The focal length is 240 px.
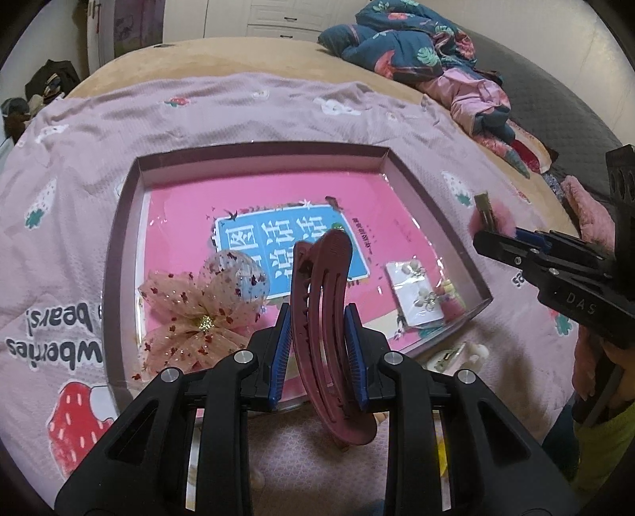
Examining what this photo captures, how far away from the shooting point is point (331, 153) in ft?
0.885

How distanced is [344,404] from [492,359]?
0.203 metres

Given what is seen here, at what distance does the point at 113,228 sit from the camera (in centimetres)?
13.3

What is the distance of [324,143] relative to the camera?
0.257 metres

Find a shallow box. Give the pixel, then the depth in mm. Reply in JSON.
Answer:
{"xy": [258, 157], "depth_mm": 240}

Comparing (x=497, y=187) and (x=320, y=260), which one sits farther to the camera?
(x=497, y=187)

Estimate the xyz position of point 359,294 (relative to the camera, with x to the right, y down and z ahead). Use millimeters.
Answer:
(35, 35, 199)

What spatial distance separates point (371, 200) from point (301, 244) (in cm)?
17.0

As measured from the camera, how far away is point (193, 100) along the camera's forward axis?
31.2 cm

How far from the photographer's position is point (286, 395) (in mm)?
134

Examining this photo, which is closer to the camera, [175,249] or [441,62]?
[175,249]

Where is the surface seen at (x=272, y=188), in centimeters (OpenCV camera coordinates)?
(-4.7, -6.7, 24.5)

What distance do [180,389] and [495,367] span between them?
0.270 m

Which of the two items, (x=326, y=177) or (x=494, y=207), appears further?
(x=326, y=177)

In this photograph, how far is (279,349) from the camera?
87mm

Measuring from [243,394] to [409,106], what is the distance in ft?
2.248

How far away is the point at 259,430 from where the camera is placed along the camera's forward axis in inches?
4.89

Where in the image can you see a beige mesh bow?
(202, 310)

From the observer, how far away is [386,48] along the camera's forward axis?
746 millimetres
